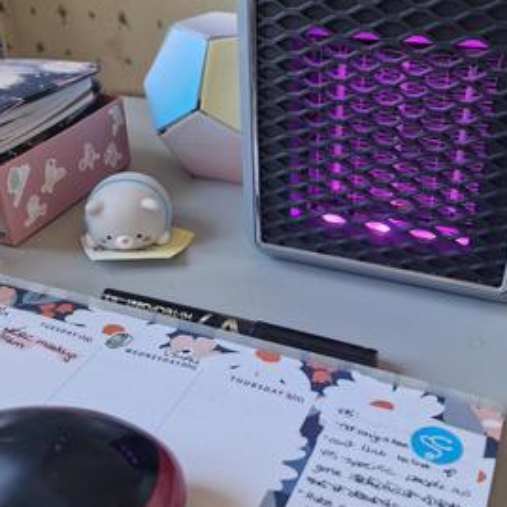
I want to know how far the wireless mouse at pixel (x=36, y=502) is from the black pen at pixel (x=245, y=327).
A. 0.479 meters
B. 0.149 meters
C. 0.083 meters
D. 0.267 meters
B
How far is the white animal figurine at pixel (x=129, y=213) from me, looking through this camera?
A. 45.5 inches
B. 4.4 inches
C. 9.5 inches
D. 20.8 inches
D
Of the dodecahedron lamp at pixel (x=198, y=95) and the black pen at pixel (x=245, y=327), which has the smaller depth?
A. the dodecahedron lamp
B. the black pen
B
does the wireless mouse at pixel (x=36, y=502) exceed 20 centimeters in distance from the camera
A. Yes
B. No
A
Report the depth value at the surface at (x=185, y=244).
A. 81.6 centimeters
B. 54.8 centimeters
B
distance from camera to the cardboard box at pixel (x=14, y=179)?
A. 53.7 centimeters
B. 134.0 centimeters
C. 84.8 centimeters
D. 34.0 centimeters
A
